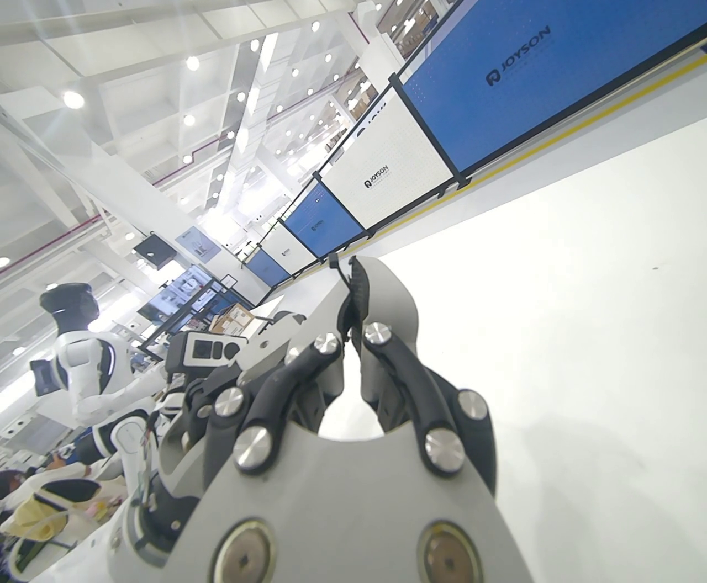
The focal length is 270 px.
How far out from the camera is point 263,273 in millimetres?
5082

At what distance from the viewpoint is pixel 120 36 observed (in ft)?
13.739

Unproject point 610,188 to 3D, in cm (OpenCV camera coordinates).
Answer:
(29.9, -10.5, 29.7)

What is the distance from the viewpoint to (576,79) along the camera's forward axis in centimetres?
159.1

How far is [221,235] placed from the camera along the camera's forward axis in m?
6.701

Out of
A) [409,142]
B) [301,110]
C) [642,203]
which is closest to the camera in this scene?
[642,203]

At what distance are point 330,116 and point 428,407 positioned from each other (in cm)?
913.0

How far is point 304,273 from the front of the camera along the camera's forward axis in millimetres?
4446

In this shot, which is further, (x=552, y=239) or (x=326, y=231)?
(x=326, y=231)

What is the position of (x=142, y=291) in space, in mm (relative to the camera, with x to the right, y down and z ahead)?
(-5089, 333, 5756)

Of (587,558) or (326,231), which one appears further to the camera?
(326,231)

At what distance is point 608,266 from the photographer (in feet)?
0.779

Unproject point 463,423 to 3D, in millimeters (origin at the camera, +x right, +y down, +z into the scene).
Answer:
(31, 43, 73)

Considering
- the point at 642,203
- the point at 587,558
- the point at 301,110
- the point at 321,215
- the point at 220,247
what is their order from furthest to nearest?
the point at 301,110 > the point at 220,247 > the point at 321,215 > the point at 642,203 > the point at 587,558

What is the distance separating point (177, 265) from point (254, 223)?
8.220ft

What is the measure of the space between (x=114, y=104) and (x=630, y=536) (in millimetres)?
7487

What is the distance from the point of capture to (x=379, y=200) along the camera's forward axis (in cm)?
285.7

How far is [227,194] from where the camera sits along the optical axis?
6.907 metres

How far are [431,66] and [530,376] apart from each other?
7.691 feet

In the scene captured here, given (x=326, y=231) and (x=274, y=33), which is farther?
(x=274, y=33)

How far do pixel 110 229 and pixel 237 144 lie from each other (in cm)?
374.2

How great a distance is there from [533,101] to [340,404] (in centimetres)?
233.9

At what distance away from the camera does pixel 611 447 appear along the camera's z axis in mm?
156
